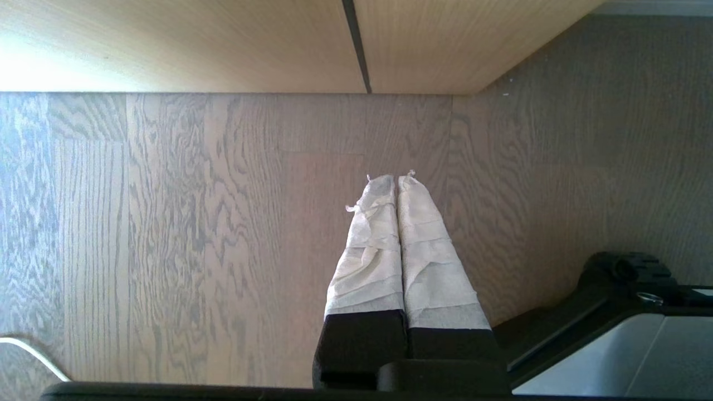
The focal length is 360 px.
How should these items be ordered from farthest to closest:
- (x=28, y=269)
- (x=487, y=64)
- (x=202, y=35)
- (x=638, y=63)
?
(x=28, y=269), (x=638, y=63), (x=487, y=64), (x=202, y=35)

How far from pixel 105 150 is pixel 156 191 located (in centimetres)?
10.9

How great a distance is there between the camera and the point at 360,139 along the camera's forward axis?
0.567 m

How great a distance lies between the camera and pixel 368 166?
0.571 metres

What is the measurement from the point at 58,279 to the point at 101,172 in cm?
21.2

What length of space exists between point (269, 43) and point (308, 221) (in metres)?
0.320

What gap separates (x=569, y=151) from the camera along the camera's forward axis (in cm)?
54.7

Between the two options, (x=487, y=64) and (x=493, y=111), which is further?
(x=493, y=111)

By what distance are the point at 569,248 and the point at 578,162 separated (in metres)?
0.135

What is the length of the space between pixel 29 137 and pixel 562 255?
2.964ft

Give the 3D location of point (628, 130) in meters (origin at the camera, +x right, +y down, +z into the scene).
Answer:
(0.410, -0.115, 0.537)

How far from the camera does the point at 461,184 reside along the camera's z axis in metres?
0.565

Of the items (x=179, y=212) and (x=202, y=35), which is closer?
(x=202, y=35)

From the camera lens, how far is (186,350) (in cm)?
63.2

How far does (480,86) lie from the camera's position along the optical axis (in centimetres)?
46.2

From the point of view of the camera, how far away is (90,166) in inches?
23.73

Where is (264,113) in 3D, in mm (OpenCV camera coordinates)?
(-145, -148, 571)

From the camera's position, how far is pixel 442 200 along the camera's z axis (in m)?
0.571

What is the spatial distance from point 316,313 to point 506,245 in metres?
0.330

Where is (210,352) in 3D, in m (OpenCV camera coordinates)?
(-0.256, 0.256, 0.629)

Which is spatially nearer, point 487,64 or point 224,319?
point 487,64

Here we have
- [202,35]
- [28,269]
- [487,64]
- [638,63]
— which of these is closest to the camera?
[202,35]

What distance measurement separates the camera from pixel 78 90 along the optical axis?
0.558 m
